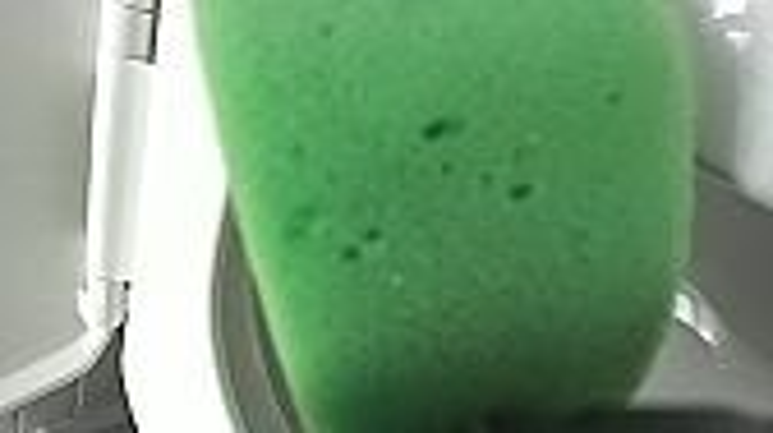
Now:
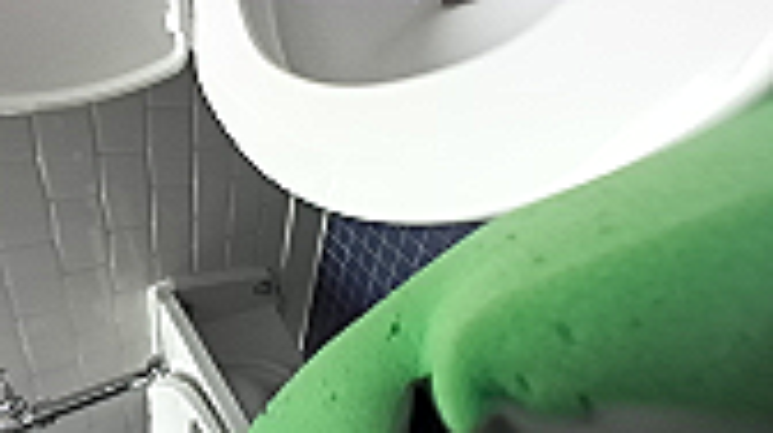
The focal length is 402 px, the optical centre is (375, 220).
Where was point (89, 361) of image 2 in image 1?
out of view
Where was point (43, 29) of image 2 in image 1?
out of view
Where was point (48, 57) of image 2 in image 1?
out of view
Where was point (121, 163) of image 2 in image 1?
out of view
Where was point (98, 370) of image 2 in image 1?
out of view
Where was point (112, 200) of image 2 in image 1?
out of view
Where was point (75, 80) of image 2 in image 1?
out of view
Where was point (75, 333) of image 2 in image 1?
out of view
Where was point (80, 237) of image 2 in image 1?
out of view
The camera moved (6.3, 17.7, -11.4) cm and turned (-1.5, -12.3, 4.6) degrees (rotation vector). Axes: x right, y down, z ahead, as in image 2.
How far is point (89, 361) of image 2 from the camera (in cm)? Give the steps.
In image 1: out of view, so can't triangulate
Estimated depth ≈ 84.8 cm
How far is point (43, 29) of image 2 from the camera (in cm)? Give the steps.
In image 1: out of view, so can't triangulate
Estimated depth ≈ 35.8 cm
